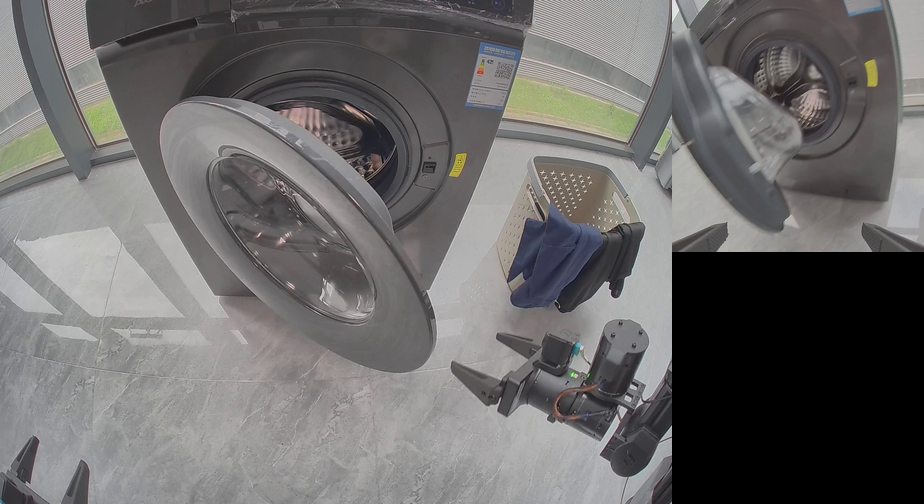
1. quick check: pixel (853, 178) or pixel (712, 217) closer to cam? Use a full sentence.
Depth-wise, of pixel (853, 178) and pixel (712, 217), the nearer is pixel (853, 178).
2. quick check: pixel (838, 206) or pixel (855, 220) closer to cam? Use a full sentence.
Depth-wise, of pixel (838, 206) and pixel (855, 220), the nearer is pixel (855, 220).
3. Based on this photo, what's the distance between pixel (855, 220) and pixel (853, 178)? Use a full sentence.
Between pixel (855, 220) and pixel (853, 178), the distance is 17.1 centimetres.
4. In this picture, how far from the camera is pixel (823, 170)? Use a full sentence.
The depth of pixel (823, 170) is 49.4 centimetres.
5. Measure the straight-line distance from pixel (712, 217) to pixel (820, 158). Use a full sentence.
The distance from pixel (712, 217) to pixel (820, 158) is 74.8 centimetres.
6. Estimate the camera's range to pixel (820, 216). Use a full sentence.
From where the picture was taken, pixel (820, 216) is about 50.8 centimetres away.
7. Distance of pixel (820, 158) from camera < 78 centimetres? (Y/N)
Y.
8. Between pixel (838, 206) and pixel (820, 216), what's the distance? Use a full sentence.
The distance separating pixel (838, 206) and pixel (820, 216) is roughly 8.7 centimetres.
